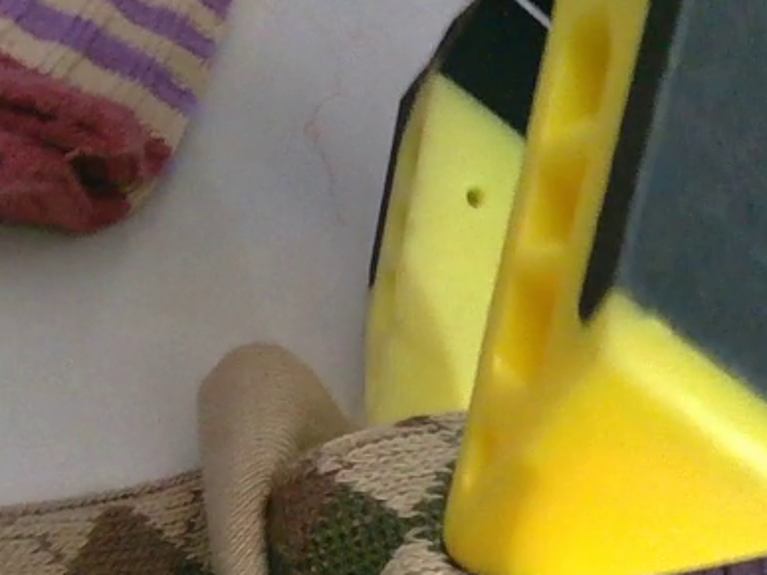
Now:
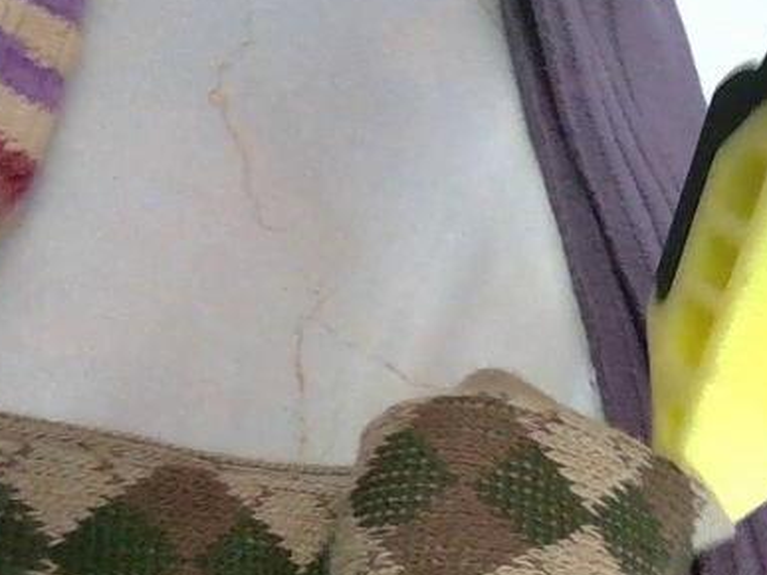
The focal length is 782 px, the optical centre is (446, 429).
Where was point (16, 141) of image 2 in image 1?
[158, 131]
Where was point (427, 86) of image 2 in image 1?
hidden
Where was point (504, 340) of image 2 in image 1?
hidden
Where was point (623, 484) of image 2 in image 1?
moved
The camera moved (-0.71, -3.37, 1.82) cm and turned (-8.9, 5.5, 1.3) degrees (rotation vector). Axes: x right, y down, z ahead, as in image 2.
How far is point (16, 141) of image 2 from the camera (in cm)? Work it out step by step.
Match in image 1: (158, 131)
Lens distortion: small
Without the rotation = (158, 131) rotated by (8.9, -5.5, -1.3) degrees = (33, -27)
Shift in y = -27 - 141 = -168 px
Pixels from centre = -27 - 429 = -456 px
Depth = (focal length * move down - pixels from centre * move ahead) / shift = (782 * (-3.37) - (-456) * 1.82) / (-168) = (-2635.34 - (-829.92)) / (-168) = -1805.42 / (-168) = 10.7 cm
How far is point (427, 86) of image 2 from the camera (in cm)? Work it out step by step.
Match in image 1: hidden, so can't triangulate
Depth: about 18.4 cm
